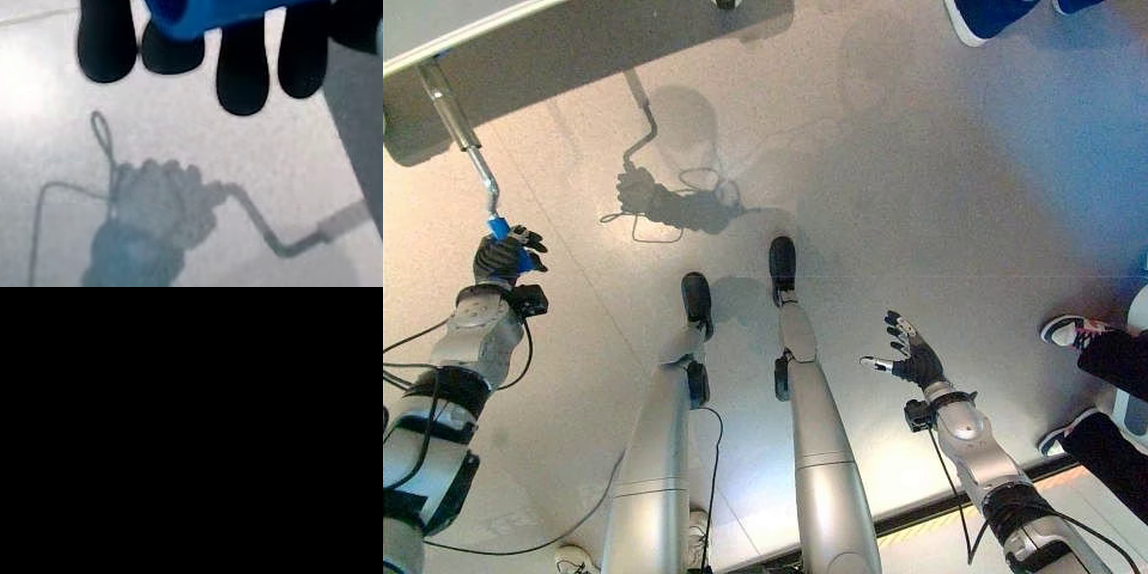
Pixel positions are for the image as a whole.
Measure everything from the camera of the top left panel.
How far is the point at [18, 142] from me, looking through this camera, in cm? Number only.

38.7

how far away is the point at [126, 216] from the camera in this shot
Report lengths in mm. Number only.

402

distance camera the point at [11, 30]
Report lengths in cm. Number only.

39.8

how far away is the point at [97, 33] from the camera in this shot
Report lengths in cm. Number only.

11.0

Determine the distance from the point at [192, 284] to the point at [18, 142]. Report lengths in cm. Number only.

20.6

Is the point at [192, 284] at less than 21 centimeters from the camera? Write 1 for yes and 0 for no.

0

